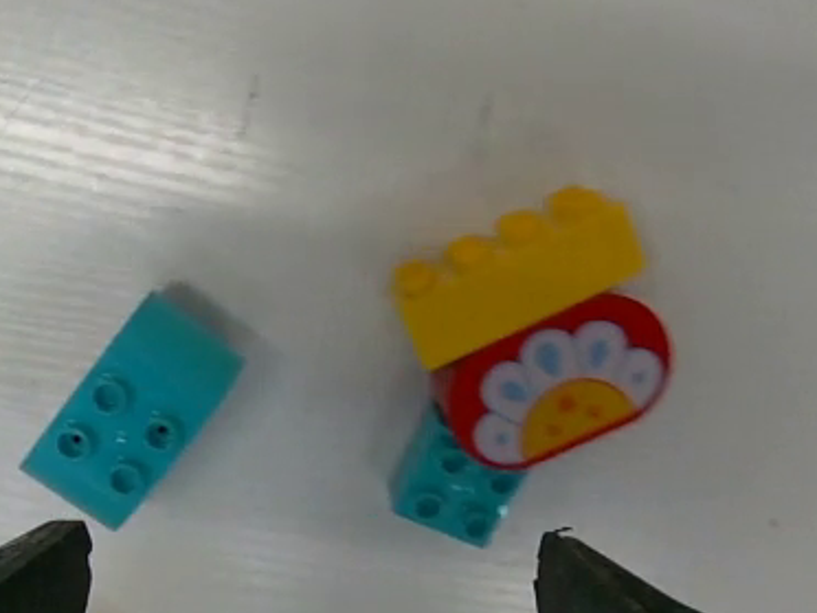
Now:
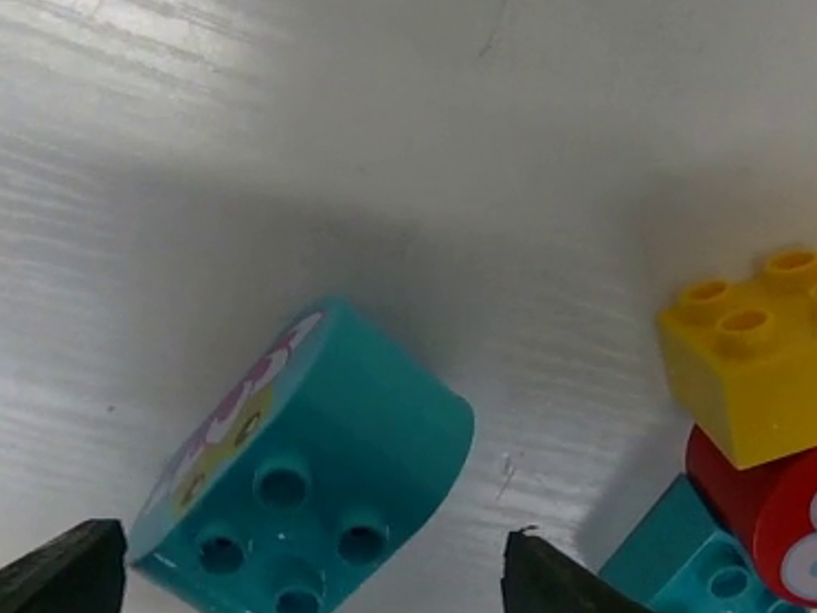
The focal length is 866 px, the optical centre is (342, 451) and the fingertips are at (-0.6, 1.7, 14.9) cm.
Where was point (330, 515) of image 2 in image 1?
[141, 417]
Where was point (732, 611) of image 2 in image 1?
[466, 486]
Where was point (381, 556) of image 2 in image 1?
[178, 444]
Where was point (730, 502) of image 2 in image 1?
[443, 404]
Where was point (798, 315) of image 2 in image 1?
[443, 266]
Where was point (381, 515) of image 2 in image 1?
[172, 416]
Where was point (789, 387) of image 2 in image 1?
[443, 312]
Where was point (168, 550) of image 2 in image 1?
[40, 446]
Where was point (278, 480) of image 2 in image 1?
[105, 395]
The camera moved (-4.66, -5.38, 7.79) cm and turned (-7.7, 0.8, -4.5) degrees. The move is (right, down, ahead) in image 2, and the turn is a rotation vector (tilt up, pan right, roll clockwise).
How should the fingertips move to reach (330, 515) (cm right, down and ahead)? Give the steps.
Match in image 1: (141, 417)
Lens distortion: small
Without the rotation = (141, 417) rotated by (7.7, -0.8, 4.5) degrees = (133, 282)
Disparity in y = 282 - 515 = -233 px
Pixels from centre = 282 - 451 = -169 px
Depth = (focal length · move down - pixels from centre · move ahead) / disparity = (866 · (-5.38) - (-169) · 7.79) / (-233) = (-4659.08 - (-1316.51)) / (-233) = -3342.57 / (-233) = 14.3 cm
Right of the camera = (x - centre x) · depth / focal length = (330 - 342) · 14.3 / 866 = -0.2 cm
Down from the camera = (y - centre y) · depth / focal length = (515 - 451) · 14.3 / 866 = 1.1 cm
From the fingertips = (right, down, depth) - fingertips = (-0.2, 1.1, 14.3) - (-0.6, 1.7, 14.9) = (0.4, -0.6, -0.6) cm
Between the fingers? yes
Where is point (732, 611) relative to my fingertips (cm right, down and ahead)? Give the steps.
Match in image 1: (466, 486)
Lens distortion: small
Without the rotation = (466, 486) rotated by (7.7, -0.8, 4.5) degrees = (455, 379)
Disparity in x = 455 - 732 = -277 px
Pixels from centre = 455 - 342 = 113 px
Depth = (focal length · move right - pixels from centre · move ahead) / disparity = (866 · (-4.66) - 113 · 7.79) / (-277) = (-4035.56 - 880.27) / (-277) = -4915.83 / (-277) = 17.7 cm
Right of the camera = (x - centre x) · depth / focal length = (732 - 342) · 17.7 / 866 = 8.0 cm
Down from the camera = (y - centre y) · depth / focal length = (611 - 451) · 17.7 / 866 = 3.3 cm
From the fingertips = (right, down, depth) - fingertips = (8.0, 3.3, 17.7) - (-0.6, 1.7, 14.9) = (8.6, 1.6, 2.8) cm
Between the fingers? no
